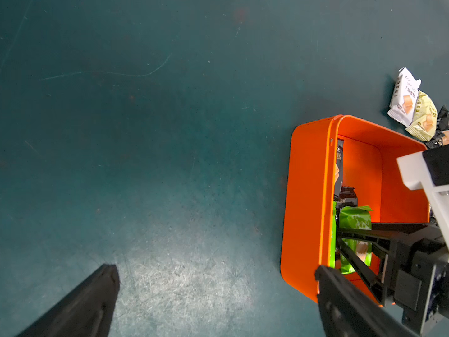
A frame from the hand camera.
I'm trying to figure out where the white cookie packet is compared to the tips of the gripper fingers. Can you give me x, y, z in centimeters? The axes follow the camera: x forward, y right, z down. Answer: (23.7, 29.9, -15.3)
